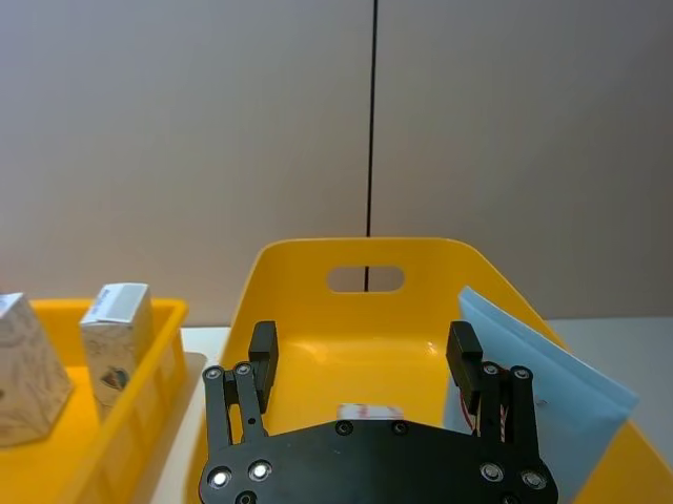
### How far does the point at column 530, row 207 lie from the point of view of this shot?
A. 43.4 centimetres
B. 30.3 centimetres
A

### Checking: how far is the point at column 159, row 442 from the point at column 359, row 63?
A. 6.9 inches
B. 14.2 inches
B

